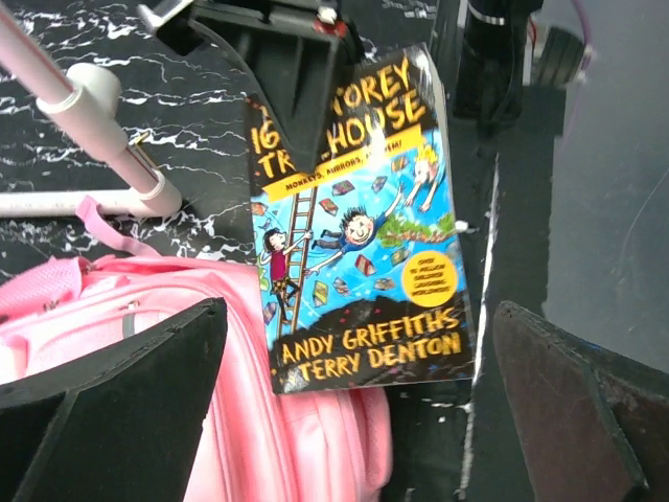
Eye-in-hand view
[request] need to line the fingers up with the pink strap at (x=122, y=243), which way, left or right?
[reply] Left
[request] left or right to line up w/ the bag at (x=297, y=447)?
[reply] Left
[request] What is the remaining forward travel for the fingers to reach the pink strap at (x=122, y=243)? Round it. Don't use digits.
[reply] Twenty-two centimetres
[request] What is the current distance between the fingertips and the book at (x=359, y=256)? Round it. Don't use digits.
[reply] Thirteen centimetres
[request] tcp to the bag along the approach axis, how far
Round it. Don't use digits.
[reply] One centimetre
